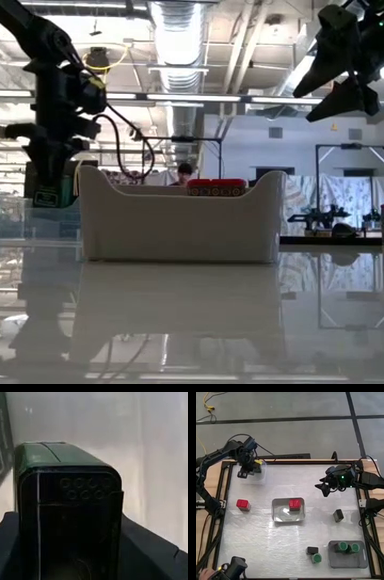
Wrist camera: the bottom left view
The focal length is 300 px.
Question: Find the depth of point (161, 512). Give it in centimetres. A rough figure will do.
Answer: 23

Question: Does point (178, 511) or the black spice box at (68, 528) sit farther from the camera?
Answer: point (178, 511)

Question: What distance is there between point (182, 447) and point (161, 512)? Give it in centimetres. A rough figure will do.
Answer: 5

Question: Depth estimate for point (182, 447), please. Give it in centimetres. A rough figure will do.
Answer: 21

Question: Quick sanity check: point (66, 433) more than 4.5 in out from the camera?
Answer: Yes.

